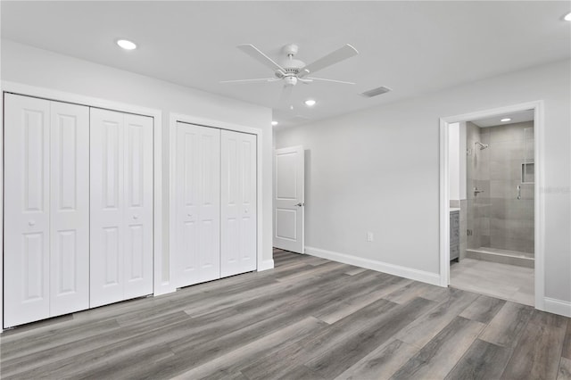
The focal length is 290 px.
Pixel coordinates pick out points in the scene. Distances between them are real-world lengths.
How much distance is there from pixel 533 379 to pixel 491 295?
5.43ft

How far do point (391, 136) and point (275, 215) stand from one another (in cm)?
280

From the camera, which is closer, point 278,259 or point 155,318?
point 155,318

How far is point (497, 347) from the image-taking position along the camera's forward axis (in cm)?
225

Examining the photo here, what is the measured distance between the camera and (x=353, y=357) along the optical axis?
6.96 feet

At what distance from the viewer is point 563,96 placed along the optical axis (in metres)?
2.86

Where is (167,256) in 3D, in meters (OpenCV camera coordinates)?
(-1.42, 0.80, 3.45)

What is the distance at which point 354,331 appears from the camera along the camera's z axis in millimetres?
2508

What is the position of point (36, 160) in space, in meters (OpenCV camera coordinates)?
(-2.29, -0.27, 2.64)

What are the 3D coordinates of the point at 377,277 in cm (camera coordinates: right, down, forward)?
(129, 123, 403)

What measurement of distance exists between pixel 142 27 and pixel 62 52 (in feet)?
3.50

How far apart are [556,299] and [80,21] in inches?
195

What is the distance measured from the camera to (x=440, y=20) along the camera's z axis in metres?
2.20

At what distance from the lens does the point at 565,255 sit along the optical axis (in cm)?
283

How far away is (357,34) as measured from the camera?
2.39 metres

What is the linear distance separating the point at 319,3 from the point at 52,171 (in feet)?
9.14

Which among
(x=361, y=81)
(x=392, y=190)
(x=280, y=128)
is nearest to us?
(x=361, y=81)

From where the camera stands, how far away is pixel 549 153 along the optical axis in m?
2.91

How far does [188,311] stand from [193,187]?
1.48 meters

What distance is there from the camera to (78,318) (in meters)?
2.74

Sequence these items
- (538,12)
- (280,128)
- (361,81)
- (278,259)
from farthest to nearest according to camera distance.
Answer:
(280,128) → (278,259) → (361,81) → (538,12)

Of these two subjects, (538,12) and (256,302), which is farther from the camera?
(256,302)

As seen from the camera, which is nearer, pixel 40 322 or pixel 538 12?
pixel 538 12
